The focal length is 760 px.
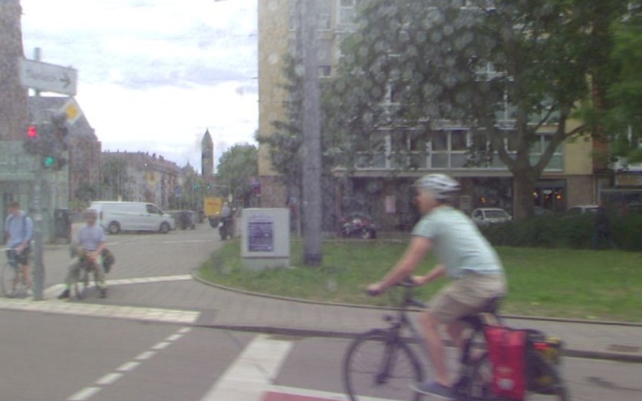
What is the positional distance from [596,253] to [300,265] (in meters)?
12.6

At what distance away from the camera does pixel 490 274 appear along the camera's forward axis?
192 inches

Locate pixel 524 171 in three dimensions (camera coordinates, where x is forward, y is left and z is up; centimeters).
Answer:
(3210, -847, 114)

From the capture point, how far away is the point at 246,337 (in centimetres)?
1022

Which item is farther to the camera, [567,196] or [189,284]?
[567,196]

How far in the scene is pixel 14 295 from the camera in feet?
47.6

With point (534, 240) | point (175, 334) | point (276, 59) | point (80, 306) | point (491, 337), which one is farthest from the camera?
point (276, 59)

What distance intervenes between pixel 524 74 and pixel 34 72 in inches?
917

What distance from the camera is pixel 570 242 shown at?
2863cm

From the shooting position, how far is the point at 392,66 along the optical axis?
122ft

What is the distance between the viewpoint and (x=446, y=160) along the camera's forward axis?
44816 mm

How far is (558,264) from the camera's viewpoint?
73.2ft

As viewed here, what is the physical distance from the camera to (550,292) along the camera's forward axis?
1453 cm

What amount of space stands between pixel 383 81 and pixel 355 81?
1452 mm

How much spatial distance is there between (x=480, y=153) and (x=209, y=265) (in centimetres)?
2272

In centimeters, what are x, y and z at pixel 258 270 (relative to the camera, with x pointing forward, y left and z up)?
(1775, 149, -157)

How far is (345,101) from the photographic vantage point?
37.0 meters

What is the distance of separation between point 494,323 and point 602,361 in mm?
4233

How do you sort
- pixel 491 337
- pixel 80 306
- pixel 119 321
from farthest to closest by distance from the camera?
pixel 80 306 > pixel 119 321 > pixel 491 337

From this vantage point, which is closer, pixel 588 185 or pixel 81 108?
pixel 81 108

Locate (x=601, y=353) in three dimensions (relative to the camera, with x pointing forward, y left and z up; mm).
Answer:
(8667, -3165, -1668)

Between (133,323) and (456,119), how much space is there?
97.7 feet
